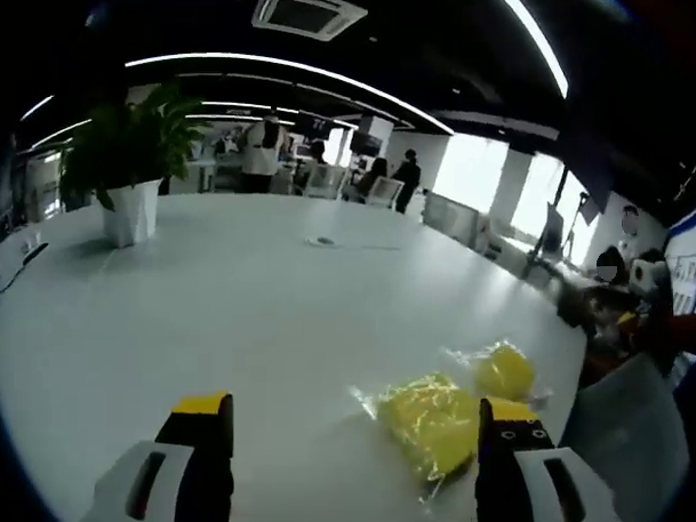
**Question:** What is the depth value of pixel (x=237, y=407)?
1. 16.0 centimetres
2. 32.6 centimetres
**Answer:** 1

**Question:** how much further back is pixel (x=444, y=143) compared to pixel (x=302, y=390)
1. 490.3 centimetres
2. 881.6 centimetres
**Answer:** 1

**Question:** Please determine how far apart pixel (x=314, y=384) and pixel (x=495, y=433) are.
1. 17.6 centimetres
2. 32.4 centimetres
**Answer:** 1

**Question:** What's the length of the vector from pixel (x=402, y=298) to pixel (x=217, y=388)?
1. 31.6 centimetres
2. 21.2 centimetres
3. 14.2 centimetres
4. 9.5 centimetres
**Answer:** 1

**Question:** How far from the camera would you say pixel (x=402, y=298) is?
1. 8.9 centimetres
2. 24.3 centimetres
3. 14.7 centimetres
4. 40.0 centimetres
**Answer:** 4

